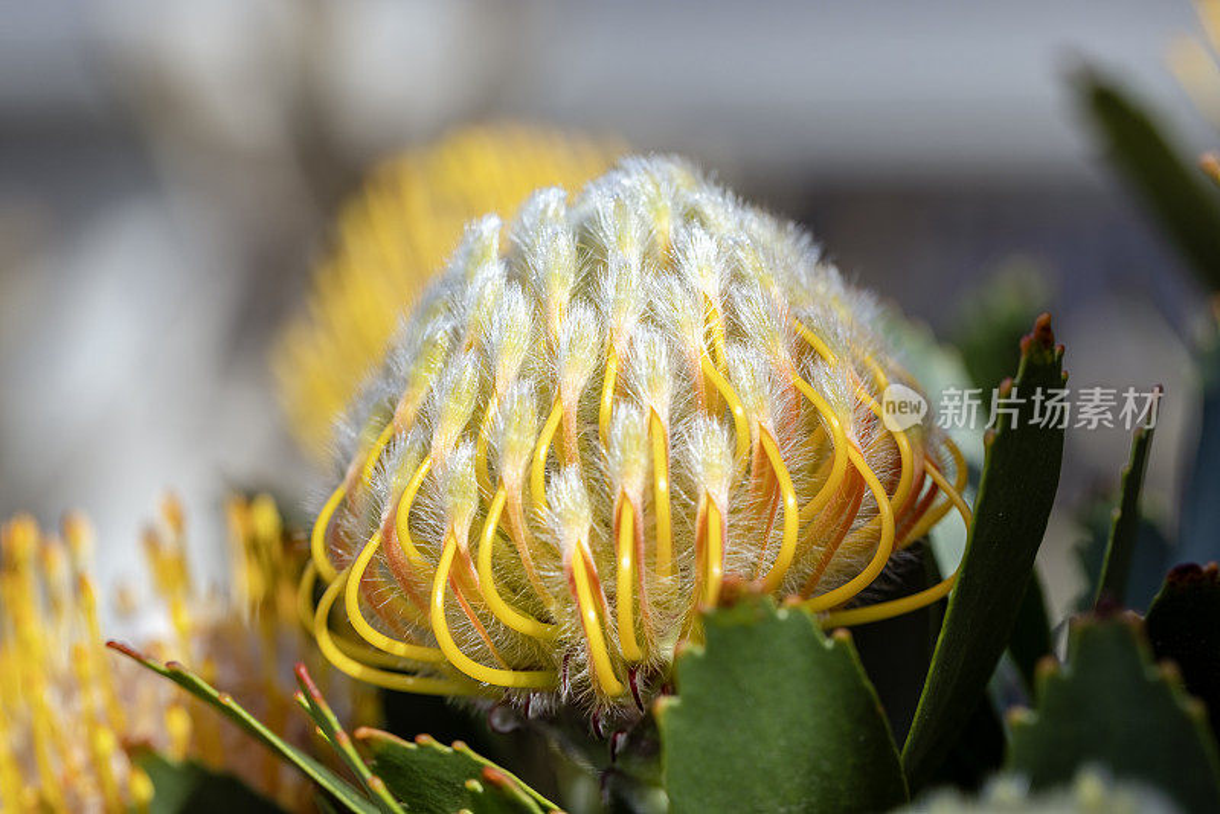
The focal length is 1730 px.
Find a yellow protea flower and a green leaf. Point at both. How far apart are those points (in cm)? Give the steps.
Yellow protea flower: pixel (618, 451), depth ≈ 19.9 cm
Green leaf: pixel (990, 558), depth ≈ 19.5 cm
Gap in the image plane ≈ 4.4 cm
Depth gap = 19.9 - 19.5 = 0.4 cm
Distance = √(gap in the image plane² + depth gap²) = √(4.4² + 0.4²) = 4.4 cm
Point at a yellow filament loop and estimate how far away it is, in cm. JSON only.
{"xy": [874, 409], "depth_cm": 21.0}
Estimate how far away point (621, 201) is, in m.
0.22
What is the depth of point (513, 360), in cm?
20.5
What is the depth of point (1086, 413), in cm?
25.9
